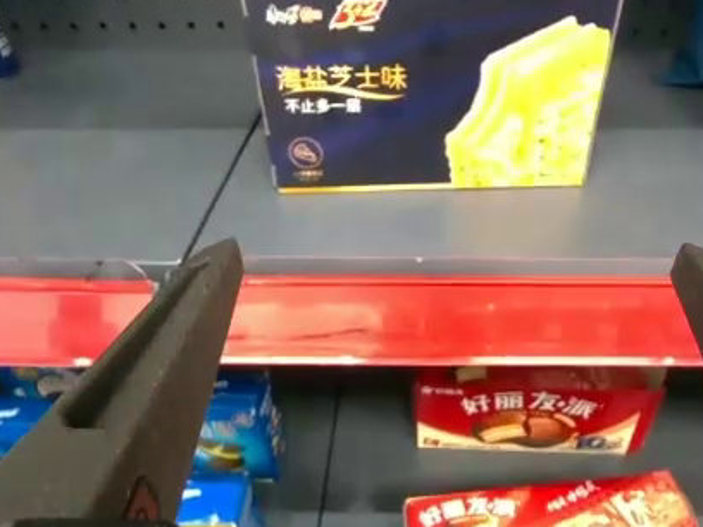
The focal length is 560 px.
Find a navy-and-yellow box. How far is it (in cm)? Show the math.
Position in the image: (433, 80)
Edges: (257, 80), (605, 80)
Span in the image = 605 - 257 = 348 px
Actual span: about 18.7 cm
Depth = focal length * actual span / span in the image = 560 * 18.7 / 348 = 30.1 cm
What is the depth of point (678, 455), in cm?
65.5
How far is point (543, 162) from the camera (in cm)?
33.6
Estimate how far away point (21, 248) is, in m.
0.268
